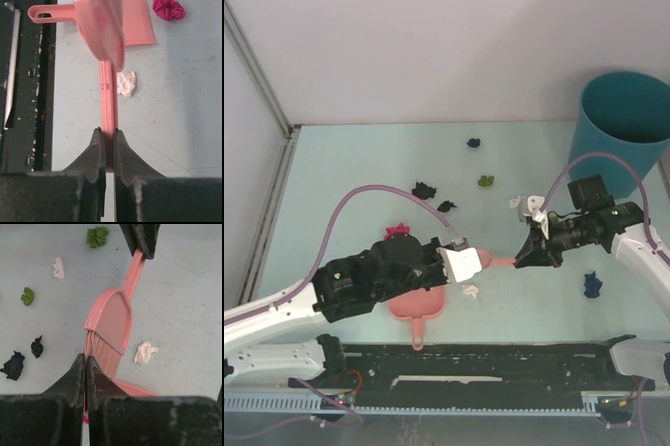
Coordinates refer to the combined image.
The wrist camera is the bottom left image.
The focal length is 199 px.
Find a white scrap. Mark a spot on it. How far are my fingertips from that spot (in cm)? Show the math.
Where the fingertips would meet: at (87, 359), depth ≈ 14.9 cm
White scrap: at (145, 352), depth ≈ 35.8 cm
Forward = object depth - fingertip depth = 35.8 - 14.9 = 20.9 cm
Right of the fingertips ≈ 10.1 cm
Down from the fingertips ≈ 1.3 cm
Distance = sqrt(forward^2 + right^2 + down^2) = sqrt(20.9^2 + 10.1^2 + 1.3^2) = 23.2 cm
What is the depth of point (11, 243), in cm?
61.3
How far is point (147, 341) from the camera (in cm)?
37.0
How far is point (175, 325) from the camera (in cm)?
35.2
